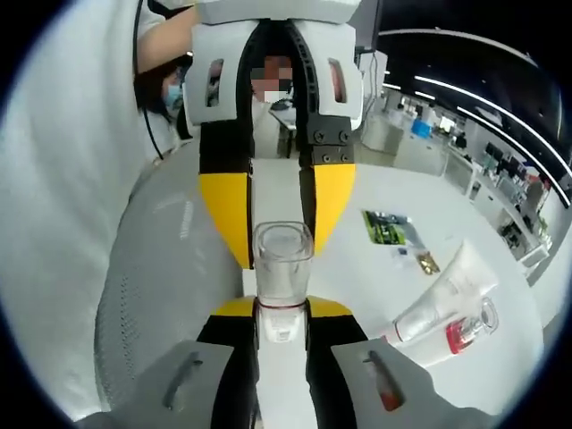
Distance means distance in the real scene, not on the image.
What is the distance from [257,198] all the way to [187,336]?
33.4cm

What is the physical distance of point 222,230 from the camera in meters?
0.08

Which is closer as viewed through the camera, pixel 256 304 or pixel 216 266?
pixel 256 304

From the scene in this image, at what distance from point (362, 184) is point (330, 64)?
1.819 ft

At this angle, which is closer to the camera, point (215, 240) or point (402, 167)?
point (215, 240)

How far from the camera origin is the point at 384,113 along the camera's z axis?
10.223 feet

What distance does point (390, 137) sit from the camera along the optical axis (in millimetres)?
3026

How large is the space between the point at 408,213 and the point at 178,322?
0.61 meters

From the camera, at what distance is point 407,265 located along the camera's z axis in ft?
1.06

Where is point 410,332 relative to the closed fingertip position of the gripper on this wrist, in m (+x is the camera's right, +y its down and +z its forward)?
(0.118, 0.063, 0.004)

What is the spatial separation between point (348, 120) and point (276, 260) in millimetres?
72

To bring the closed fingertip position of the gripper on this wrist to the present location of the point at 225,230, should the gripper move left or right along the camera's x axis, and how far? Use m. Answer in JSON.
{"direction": "left", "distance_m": 0.037}

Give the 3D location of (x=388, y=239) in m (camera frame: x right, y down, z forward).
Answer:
(0.237, 0.055, 0.377)

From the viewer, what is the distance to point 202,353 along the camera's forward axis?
1.97 inches

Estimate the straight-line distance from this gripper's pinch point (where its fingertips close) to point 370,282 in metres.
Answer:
0.23

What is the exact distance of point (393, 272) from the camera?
1.022ft

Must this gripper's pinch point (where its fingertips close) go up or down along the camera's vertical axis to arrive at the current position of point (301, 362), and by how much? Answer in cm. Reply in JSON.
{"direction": "down", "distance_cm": 13.1}

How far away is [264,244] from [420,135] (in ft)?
10.73

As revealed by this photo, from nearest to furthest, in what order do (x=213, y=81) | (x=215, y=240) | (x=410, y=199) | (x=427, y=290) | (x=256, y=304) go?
(x=213, y=81)
(x=256, y=304)
(x=427, y=290)
(x=215, y=240)
(x=410, y=199)

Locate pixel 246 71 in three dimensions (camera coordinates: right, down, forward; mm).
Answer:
(-17, -67, 68)

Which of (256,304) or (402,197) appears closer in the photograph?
(256,304)

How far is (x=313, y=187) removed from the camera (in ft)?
0.28

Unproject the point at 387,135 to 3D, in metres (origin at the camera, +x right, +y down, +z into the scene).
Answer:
(2.023, -1.553, 3.036)

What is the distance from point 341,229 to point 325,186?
33.3 cm

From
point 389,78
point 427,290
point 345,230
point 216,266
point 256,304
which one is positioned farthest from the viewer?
point 389,78

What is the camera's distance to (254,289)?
0.27 m

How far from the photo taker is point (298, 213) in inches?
16.57
